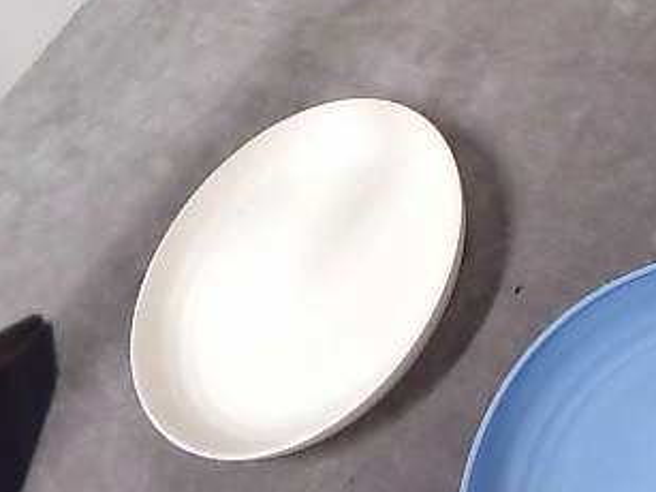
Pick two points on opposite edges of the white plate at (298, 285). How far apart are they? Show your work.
Physical span ≈ 19.4 cm
Opposite edges: (155, 425), (441, 139)
Apparent span = √((441 − 155)² + (425 − 139)²) = 404 px
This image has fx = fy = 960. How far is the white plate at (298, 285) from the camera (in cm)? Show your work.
Depth = focal length × physical span / apparent span = 960 × 19.4 / 404 = 46.1 cm
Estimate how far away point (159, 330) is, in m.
0.513
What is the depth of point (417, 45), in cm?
57.3
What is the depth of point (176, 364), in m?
0.500
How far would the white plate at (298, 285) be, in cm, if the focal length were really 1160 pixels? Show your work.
Depth = focal length × physical span / apparent span = 1160 × 19.4 / 404 = 55.7 cm
